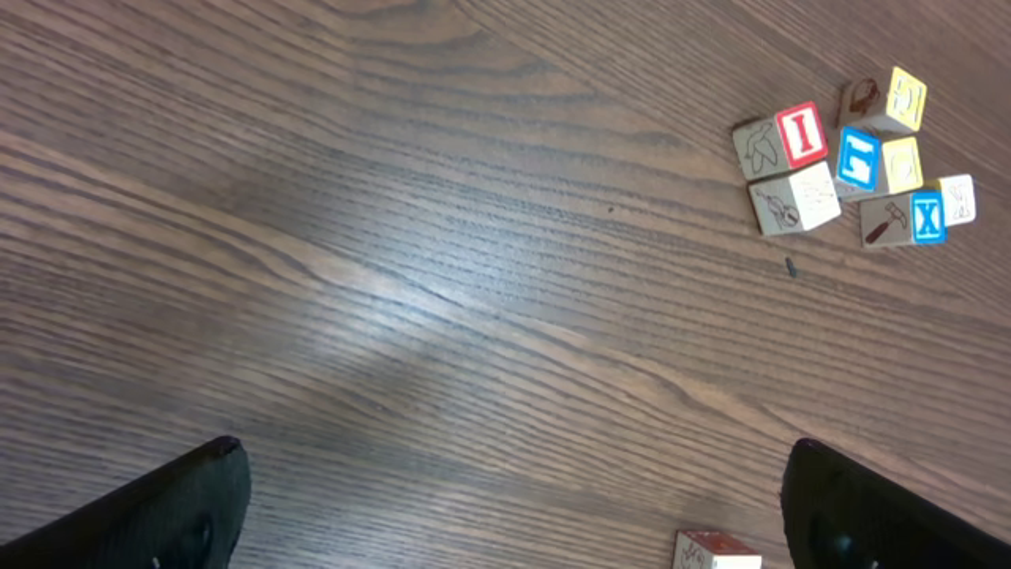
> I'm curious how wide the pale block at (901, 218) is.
30 millimetres
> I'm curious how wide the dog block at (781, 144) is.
28 millimetres
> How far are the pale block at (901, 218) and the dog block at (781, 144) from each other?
105 millimetres
